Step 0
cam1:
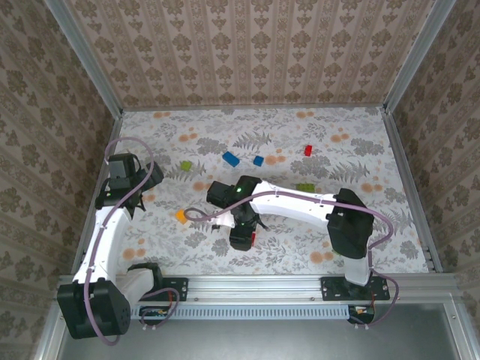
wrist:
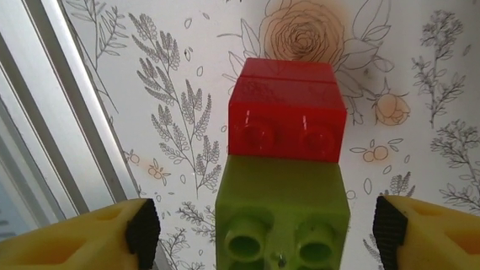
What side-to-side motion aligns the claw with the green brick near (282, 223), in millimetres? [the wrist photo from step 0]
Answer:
4 millimetres to the right
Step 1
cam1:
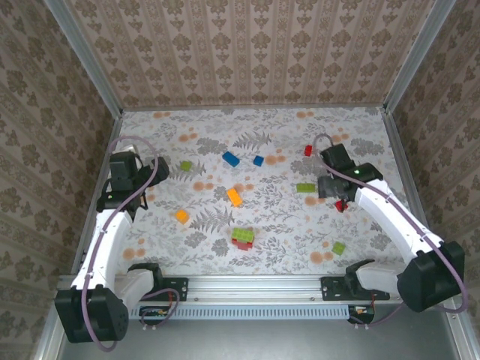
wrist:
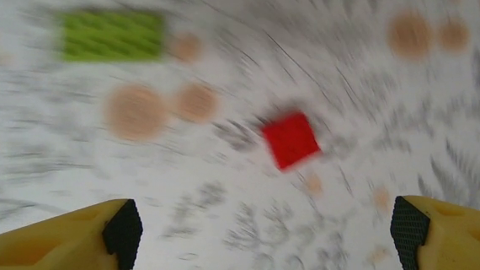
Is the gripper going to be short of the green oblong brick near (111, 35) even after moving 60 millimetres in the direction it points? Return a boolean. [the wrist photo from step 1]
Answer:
true
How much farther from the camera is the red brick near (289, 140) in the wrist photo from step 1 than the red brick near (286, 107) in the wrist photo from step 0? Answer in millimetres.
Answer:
135 millimetres
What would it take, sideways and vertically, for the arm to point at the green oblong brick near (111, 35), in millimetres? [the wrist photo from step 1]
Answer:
97 millimetres to the left, 13 millimetres up
